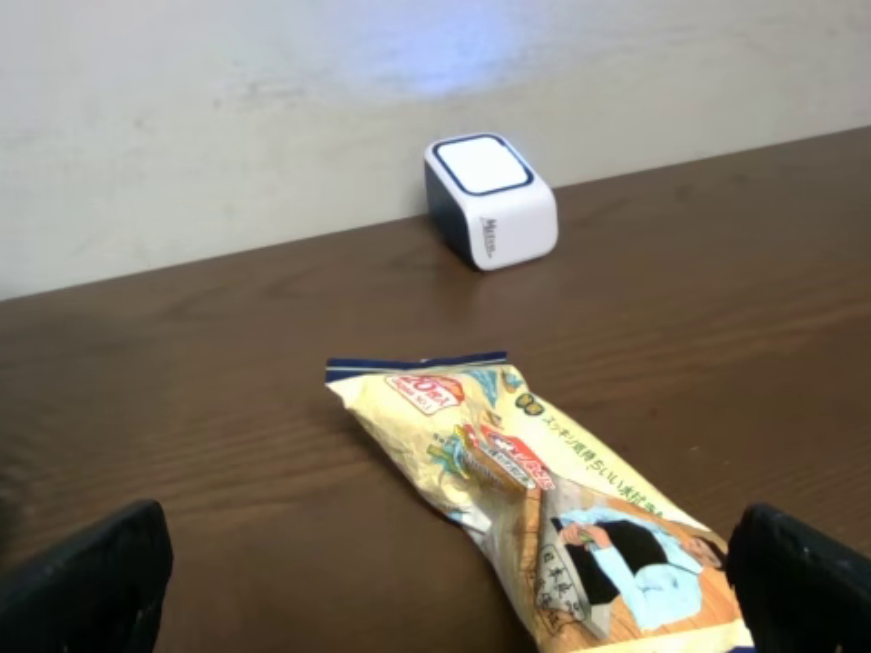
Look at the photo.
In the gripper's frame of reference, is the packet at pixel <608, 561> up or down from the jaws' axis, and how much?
Down: 0.090 m.

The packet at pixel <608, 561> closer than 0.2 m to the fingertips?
Yes.

